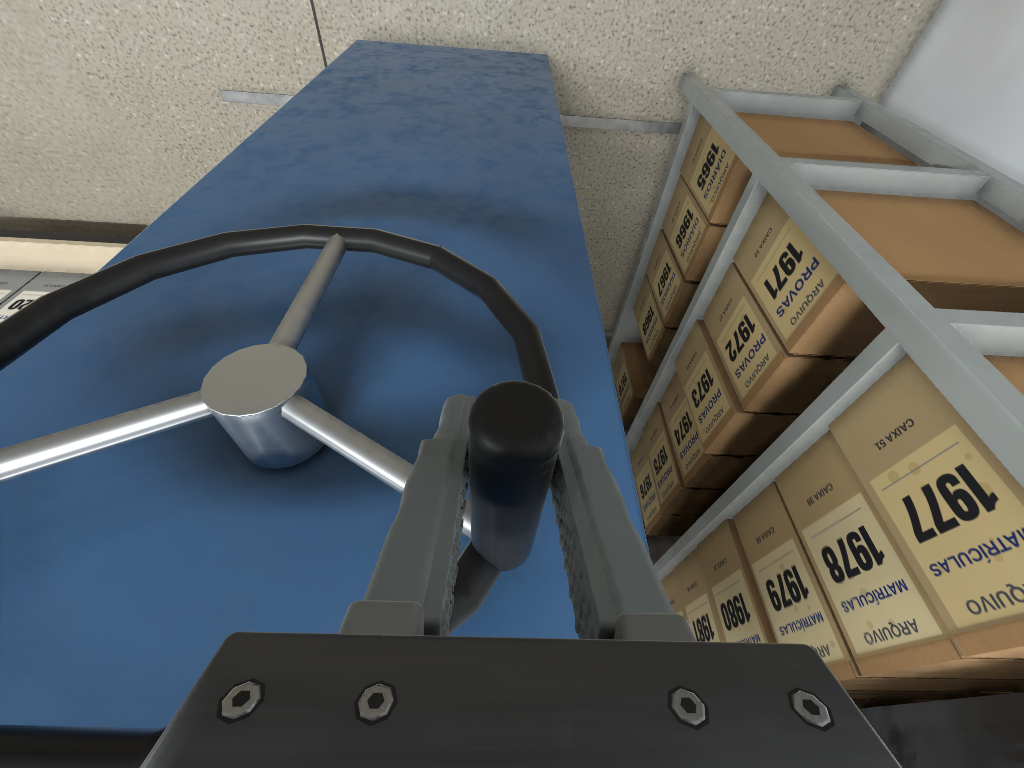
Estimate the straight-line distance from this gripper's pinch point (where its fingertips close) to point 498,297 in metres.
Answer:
0.12

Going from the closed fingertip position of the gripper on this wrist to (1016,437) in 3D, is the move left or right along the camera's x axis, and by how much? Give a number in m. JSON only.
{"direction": "right", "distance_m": 0.394}

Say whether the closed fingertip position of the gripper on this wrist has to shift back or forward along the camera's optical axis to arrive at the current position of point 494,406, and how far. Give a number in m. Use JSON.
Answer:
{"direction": "back", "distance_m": 0.059}

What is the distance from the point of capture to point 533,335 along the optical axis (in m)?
0.25

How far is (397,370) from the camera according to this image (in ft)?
0.96

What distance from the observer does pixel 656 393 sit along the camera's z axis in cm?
108.6

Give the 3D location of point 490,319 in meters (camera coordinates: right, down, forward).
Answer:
(-0.017, -0.052, 0.336)

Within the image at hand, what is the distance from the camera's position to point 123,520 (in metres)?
0.22

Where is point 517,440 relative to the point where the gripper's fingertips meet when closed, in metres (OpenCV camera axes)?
(0.003, 0.001, -0.065)

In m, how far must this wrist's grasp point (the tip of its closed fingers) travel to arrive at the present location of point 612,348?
1.38

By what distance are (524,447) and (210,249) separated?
0.999 feet

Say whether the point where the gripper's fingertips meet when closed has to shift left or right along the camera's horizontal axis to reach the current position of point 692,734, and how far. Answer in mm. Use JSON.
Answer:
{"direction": "right", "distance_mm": 22}

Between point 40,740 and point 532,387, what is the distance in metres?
0.18

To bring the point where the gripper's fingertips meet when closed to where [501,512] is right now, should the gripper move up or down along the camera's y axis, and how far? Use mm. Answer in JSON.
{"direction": "down", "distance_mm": 26}

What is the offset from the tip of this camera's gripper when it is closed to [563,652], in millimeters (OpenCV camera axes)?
(8, 23, -112)

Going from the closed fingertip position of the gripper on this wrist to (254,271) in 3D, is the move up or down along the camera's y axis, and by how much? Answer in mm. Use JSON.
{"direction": "up", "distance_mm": 109}

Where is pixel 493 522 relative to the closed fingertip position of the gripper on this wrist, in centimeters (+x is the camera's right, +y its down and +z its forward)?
(-0.5, 3.1, -3.4)

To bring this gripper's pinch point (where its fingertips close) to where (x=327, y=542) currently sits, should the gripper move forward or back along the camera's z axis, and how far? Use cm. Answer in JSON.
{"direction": "forward", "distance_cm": 4.7}

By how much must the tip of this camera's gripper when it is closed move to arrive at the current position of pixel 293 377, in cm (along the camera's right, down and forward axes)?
(-11.1, -1.6, 4.8)

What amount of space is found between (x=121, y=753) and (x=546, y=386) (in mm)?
196
